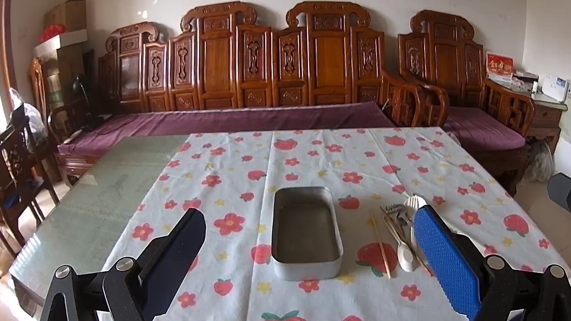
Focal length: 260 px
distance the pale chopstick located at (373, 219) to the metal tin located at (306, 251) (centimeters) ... 17
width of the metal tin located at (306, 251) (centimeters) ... 14
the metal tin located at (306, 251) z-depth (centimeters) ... 46
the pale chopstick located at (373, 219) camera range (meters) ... 0.54
